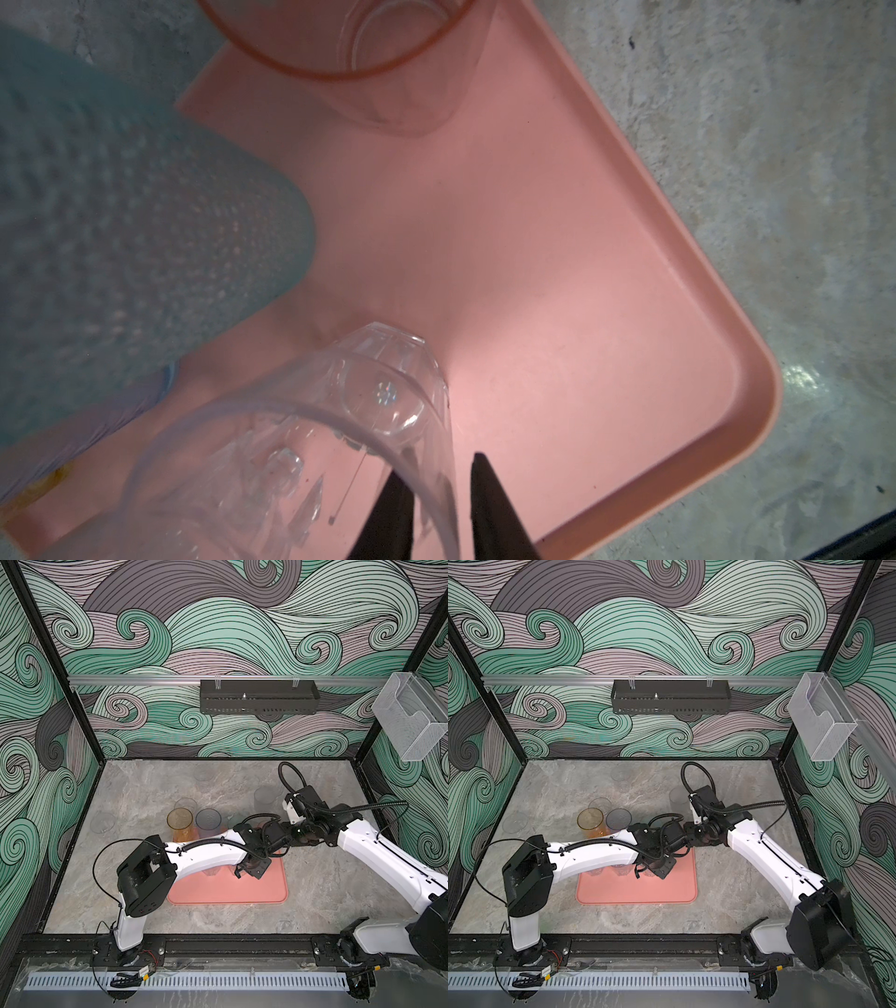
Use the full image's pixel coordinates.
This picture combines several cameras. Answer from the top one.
camera depth of the spot at pixel column 376, row 316 (inches) ... 6.3
the spot at pixel column 575, row 461 distance from viewpoint (inches) ... 6.4
the spot at pixel column 562, row 259 camera distance (inches) ... 5.8
the spot at pixel column 723, row 290 camera depth (inches) ... 5.4
sensor-to-spot at pixel column 712, row 430 distance (inches) ... 6.0
depth of the spot at pixel column 780, row 353 (inches) ... 5.8
the spot at pixel column 723, row 290 → the spot at pixel column 376, row 316 length (inches) ... 6.2
distance from camera to the spot at pixel column 738, row 172 (inches) ... 5.4
